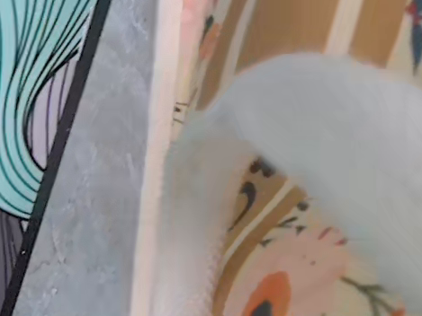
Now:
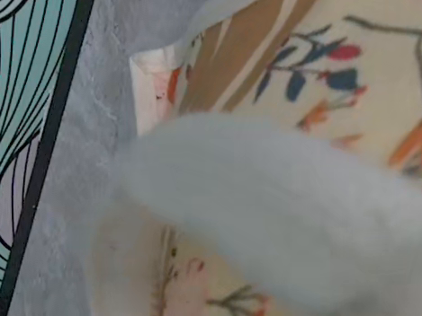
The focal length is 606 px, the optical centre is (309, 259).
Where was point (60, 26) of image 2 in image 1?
out of view
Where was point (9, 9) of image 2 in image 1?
out of view
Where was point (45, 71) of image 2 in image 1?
out of view
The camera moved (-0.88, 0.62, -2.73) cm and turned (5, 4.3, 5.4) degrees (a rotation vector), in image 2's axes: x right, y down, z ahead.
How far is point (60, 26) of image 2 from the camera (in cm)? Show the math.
In image 1: out of view, so can't triangulate
Estimated depth ≈ 53.9 cm
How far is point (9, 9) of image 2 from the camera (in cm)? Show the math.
In image 1: out of view, so can't triangulate
Estimated depth ≈ 49.6 cm
